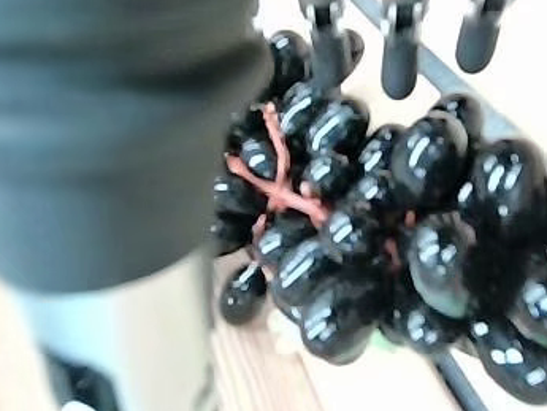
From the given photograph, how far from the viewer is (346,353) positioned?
133 millimetres

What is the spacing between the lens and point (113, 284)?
2.68 inches

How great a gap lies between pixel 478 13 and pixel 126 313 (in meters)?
0.114

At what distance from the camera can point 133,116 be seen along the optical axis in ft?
0.178

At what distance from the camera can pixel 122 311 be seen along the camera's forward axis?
0.071 metres

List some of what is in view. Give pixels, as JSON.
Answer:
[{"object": "grapes", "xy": [481, 240]}]

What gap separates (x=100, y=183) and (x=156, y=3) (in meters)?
0.021

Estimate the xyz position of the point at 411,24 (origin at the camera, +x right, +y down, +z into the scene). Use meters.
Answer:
(0.039, -0.051, 0.136)

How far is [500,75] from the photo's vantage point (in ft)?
0.653

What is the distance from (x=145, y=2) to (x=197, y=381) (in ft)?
0.199

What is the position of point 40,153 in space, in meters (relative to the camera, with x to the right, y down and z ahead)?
(-0.024, -0.005, 0.054)

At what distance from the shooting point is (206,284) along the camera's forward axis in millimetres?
79

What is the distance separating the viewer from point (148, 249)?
0.066 m

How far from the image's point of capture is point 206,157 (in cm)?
6.3

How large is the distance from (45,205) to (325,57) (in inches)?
4.25
